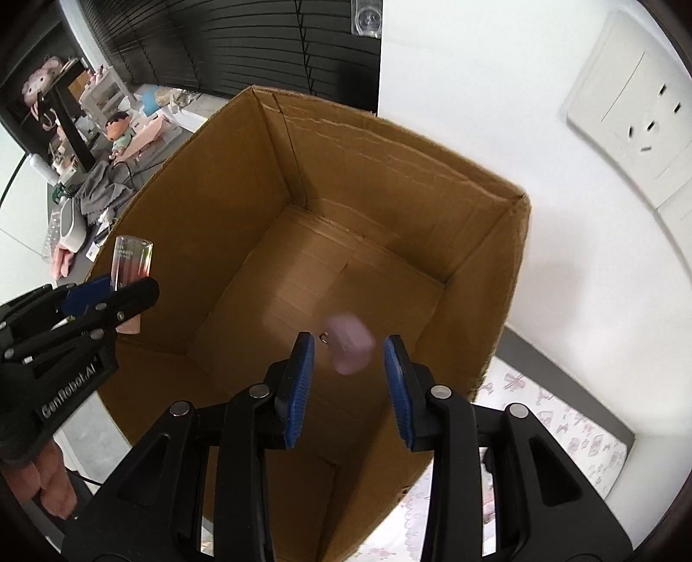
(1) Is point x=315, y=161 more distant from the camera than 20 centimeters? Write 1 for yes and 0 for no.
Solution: 1
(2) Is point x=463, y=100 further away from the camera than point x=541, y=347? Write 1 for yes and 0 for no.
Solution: 0
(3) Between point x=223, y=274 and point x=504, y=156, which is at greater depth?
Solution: point x=223, y=274
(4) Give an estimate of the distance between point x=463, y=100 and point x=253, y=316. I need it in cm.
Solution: 31.5
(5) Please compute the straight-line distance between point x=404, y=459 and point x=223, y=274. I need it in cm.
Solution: 29.2
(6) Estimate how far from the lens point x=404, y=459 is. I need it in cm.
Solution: 11.8
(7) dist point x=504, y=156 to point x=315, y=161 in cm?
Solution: 19.1
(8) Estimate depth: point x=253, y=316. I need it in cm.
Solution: 31.9
